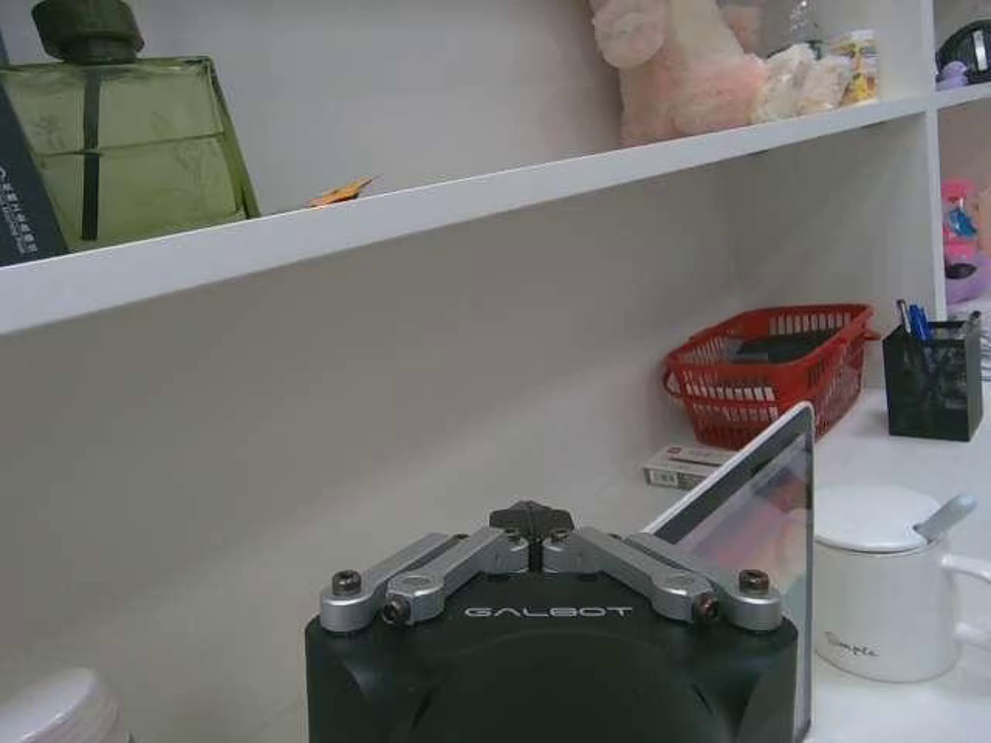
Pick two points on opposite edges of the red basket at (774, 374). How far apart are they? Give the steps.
True span ≈ 24.2 cm
Opposite edges: (668, 390), (863, 362)
Apparent span = √((863 - 668)² + (390 - 362)²) = 197 px
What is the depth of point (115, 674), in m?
0.397
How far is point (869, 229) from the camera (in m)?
0.739
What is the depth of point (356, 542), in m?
0.509
